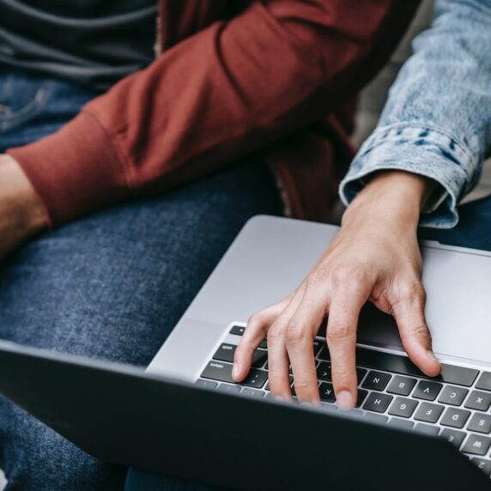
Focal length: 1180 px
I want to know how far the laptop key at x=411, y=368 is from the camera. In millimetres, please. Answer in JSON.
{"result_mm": 828}
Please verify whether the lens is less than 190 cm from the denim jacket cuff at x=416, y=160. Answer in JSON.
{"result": true}
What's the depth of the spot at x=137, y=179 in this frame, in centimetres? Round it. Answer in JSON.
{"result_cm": 112}
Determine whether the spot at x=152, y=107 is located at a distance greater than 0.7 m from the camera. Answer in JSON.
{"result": true}
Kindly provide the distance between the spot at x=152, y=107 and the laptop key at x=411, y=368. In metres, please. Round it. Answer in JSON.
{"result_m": 0.42}
